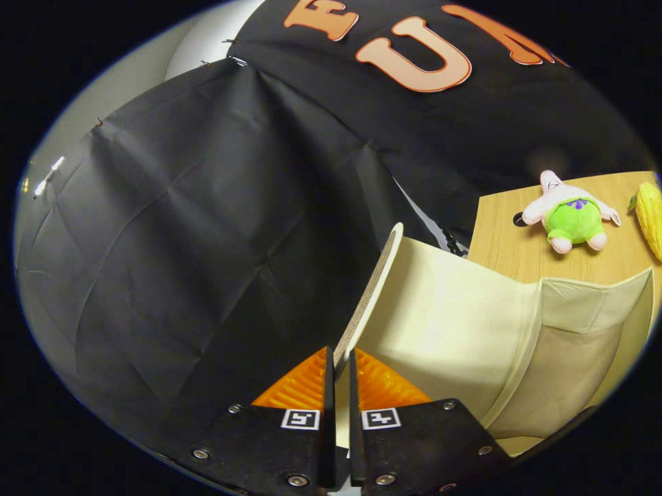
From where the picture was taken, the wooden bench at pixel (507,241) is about 42.0 centimetres away.
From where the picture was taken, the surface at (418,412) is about 5.9 centimetres away.
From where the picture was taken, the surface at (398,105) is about 57.6 centimetres away.
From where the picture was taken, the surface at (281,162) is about 65.8 centimetres away.
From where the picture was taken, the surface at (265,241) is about 61.2 centimetres away.
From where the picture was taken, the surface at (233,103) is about 60.2 centimetres away.
